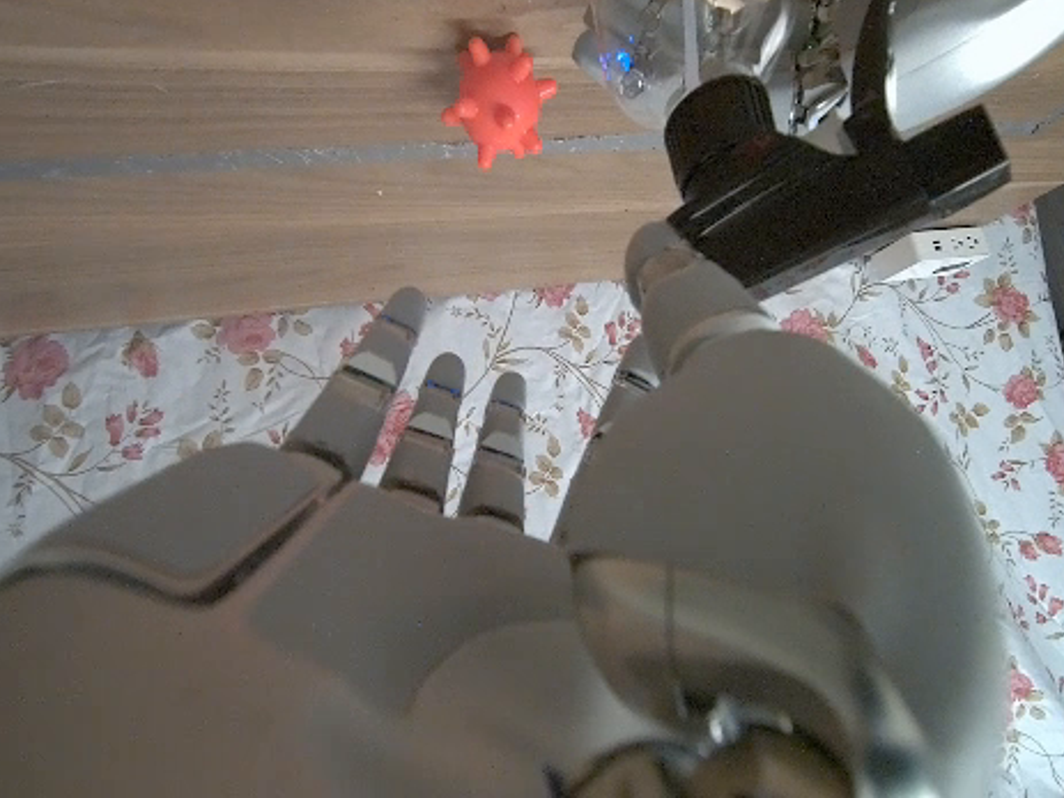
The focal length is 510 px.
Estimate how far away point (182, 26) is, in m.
0.26
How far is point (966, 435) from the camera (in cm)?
79.0
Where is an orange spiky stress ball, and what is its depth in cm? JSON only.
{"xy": [495, 97], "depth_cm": 29.0}
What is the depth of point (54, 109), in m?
0.29
